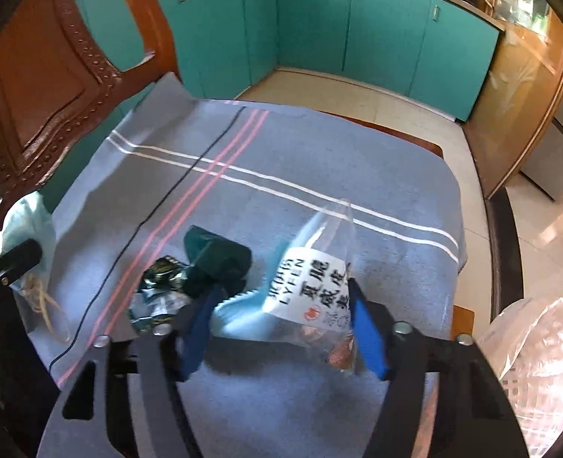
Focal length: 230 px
Roughly how far is the surface at (226, 147) from the surface at (222, 293) in the actual scene?
0.164 m
Roughly how far is the surface at (162, 303) from the surface at (286, 169) in the actual scene?
0.153 m
Roughly how far is the surface at (170, 316) from the surface at (266, 211) in the actual scene?
0.112 m
Quick one: the surface at (226, 147) or the surface at (221, 275), which is farther out from the camera?
the surface at (226, 147)
